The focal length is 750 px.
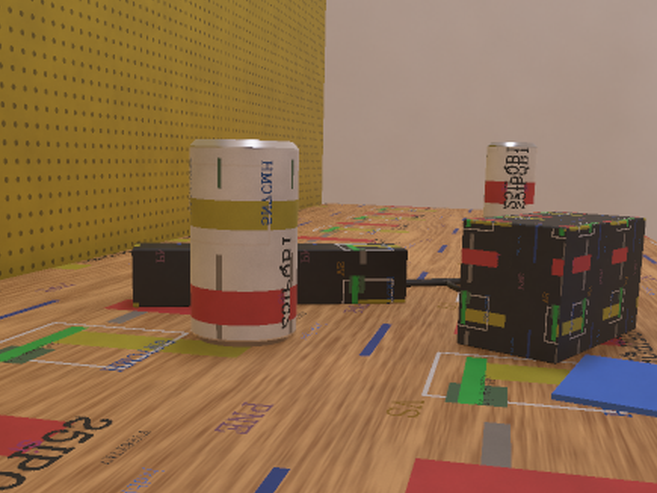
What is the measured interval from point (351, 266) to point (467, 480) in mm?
328

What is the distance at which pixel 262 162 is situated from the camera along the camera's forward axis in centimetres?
43.7

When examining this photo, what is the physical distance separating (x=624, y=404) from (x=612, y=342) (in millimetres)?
143

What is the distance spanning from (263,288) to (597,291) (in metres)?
0.205

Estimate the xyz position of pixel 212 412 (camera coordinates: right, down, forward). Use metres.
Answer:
(-0.052, 0.074, 0.335)

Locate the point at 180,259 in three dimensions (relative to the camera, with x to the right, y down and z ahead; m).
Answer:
(-0.109, 0.010, 0.561)

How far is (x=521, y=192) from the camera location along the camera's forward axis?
790mm

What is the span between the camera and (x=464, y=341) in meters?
0.465

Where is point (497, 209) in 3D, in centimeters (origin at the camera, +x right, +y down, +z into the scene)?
(18.0, -3.9, 79.7)

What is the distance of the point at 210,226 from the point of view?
44.3 cm

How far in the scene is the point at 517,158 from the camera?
0.785 meters

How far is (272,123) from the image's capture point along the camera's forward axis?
1451 millimetres

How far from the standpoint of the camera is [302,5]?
1617 mm

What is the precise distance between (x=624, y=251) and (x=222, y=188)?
26.2cm

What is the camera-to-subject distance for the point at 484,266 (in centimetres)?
45.2

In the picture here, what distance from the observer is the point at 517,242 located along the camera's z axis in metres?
0.436
